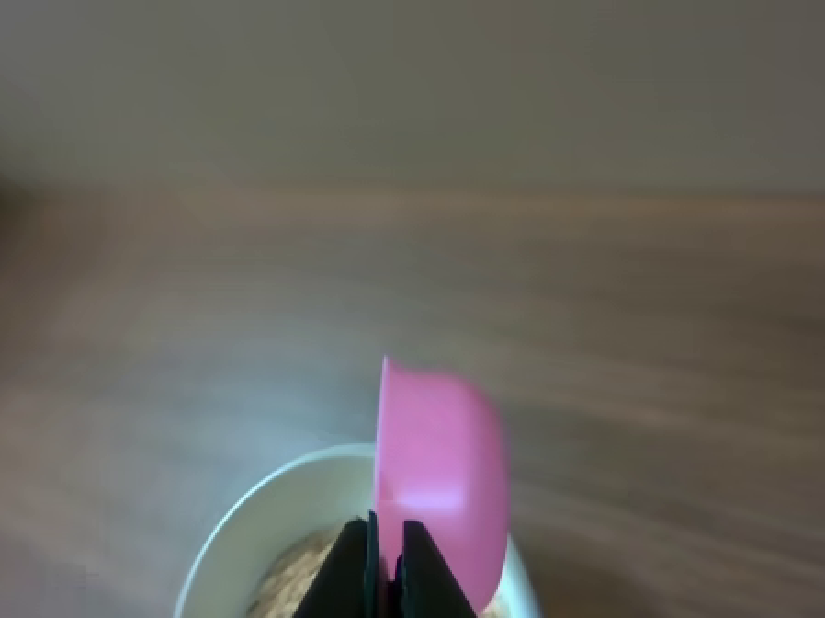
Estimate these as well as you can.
Q1. Lateral shift needed to align the end effector with the bowl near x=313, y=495 in mm?
A1. 40 mm to the left

Q2. How far forward is the bowl, measured from the fingertips along where the gripper points in mm?
A2. 180 mm

